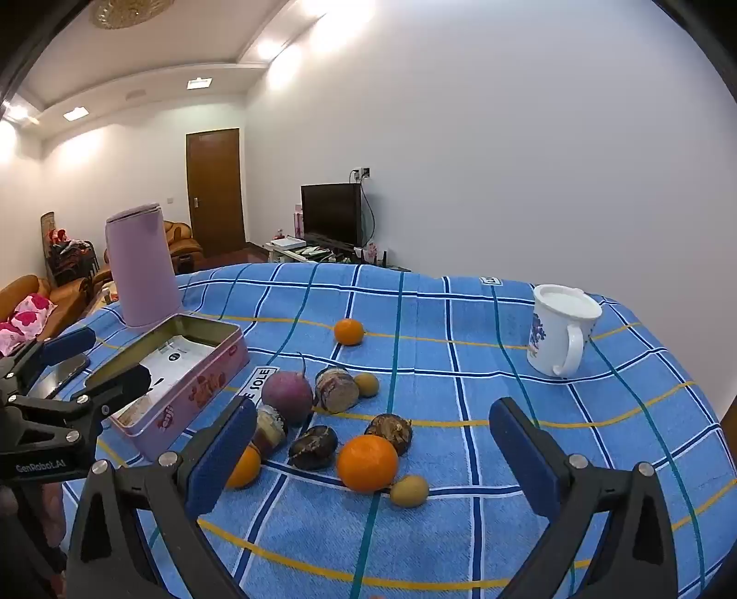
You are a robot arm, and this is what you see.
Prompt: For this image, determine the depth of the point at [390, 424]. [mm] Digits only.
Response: 232

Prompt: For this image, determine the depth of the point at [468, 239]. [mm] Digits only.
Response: 1375

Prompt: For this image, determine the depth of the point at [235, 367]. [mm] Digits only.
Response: 320

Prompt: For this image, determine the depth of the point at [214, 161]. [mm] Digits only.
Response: 3376

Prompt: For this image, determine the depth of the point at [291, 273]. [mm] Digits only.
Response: 499

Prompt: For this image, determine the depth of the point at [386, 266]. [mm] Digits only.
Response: 1857

